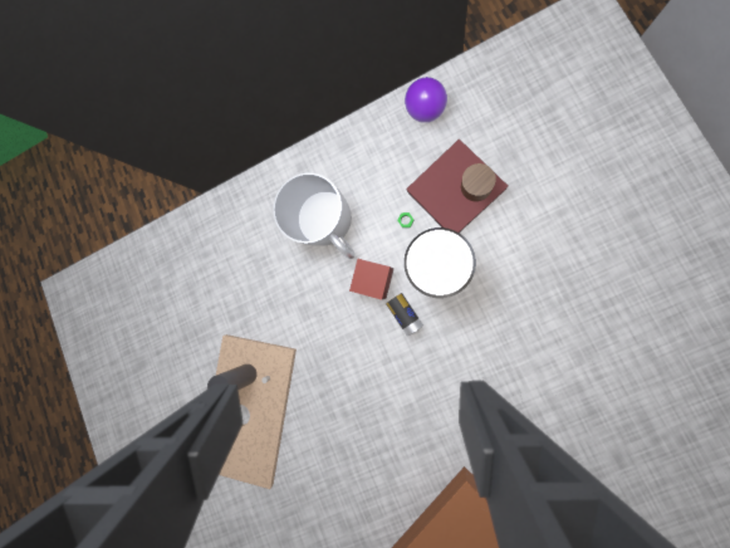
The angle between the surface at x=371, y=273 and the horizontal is 0°.
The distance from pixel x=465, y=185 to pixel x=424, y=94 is 0.124 meters.
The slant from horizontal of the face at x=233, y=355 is 0°.
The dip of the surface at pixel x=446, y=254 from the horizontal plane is 0°.
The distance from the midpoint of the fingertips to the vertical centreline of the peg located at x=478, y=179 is 0.176 meters.
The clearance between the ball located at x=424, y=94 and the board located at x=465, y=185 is 0.039 meters.
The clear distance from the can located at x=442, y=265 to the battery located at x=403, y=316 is 0.021 meters.
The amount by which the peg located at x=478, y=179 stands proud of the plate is 0.032 meters.
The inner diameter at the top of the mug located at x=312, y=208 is 0.082 meters.
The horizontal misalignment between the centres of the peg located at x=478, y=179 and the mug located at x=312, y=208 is 0.206 meters.
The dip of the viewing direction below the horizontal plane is 78°.
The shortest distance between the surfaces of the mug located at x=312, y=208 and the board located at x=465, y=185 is 0.079 meters.
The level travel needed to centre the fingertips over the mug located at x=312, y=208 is 0.184 meters.
